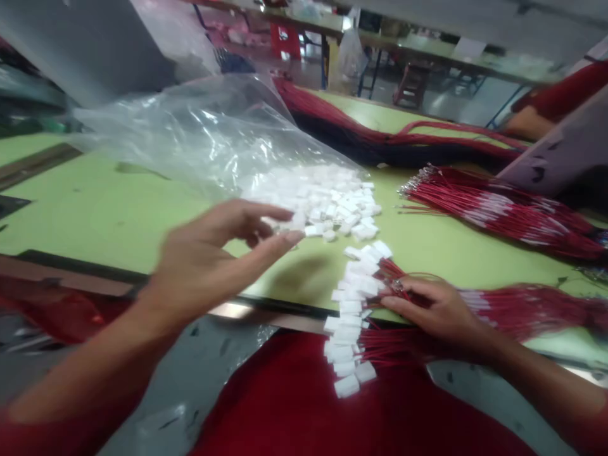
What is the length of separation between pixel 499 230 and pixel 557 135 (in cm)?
25.1

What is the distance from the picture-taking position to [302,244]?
1.247 ft

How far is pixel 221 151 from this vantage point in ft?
1.166

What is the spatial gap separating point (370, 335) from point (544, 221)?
1.401ft

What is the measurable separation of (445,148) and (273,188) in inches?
20.42

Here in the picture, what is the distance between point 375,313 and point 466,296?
141mm

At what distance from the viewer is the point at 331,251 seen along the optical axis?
1.163 ft

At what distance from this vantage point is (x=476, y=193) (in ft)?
1.199

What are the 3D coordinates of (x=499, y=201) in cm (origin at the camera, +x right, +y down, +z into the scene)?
(38.7, -7.1, 31.3)

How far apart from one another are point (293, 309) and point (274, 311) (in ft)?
0.095

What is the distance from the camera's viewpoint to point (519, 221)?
0.286m

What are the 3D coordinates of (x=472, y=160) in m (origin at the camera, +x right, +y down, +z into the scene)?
(0.499, -0.274, 0.491)

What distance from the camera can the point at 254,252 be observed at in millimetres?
175

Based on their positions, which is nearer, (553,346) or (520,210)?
(553,346)

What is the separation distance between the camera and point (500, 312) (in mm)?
231

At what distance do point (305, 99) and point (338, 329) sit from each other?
34.20 inches

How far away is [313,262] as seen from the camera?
13.75 inches

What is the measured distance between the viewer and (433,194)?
1.272 ft

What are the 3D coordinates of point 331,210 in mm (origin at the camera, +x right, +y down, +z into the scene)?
(52, -42, 371)
